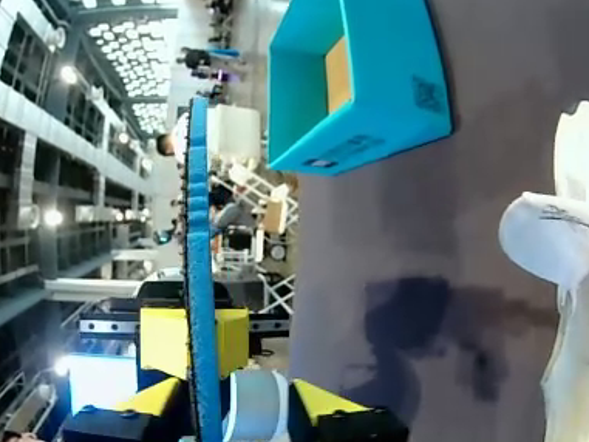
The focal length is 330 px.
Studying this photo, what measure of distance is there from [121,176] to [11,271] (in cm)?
357.5

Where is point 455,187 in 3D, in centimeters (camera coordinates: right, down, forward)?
(19.3, -4.4, 35.5)

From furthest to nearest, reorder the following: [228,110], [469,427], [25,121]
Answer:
[25,121] > [228,110] > [469,427]

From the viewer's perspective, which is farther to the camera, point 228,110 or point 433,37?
point 228,110

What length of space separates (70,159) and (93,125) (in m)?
1.121

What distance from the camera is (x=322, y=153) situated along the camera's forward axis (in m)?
0.509

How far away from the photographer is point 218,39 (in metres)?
6.362

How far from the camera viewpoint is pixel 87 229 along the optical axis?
6.621 m

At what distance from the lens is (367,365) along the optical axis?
1.651 feet

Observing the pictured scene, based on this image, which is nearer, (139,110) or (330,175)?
(330,175)

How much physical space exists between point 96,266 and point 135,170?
2.603 meters

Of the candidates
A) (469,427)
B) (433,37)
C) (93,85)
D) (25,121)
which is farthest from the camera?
(93,85)

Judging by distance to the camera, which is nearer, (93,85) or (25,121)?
(25,121)

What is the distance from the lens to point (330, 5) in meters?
0.505

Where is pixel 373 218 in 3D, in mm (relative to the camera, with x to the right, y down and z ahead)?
(132, -6, 534)

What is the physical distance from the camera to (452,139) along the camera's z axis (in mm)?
358

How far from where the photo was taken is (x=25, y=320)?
178.61 inches

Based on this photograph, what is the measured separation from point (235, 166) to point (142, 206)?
19.967 ft

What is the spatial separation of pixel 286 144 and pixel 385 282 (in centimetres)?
34.5

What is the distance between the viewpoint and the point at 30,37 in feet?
13.165

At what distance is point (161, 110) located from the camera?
23.707 ft

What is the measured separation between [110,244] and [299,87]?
7.717m

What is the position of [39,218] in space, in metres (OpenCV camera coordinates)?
(-5.229, -0.219, 5.256)
